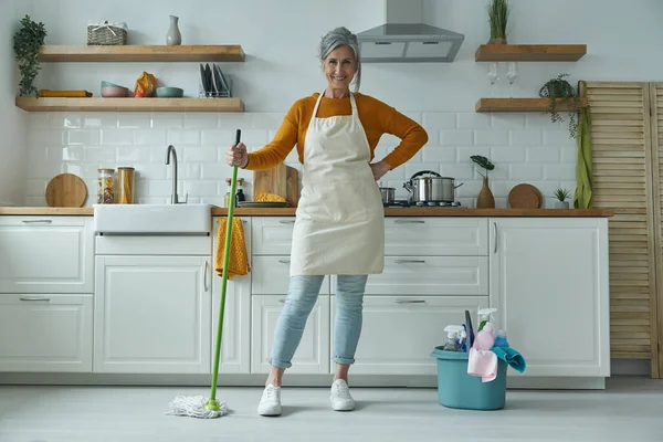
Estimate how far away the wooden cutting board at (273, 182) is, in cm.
418.8
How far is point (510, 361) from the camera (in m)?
3.158
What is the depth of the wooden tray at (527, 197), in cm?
425.4
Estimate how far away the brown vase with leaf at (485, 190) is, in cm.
419.5
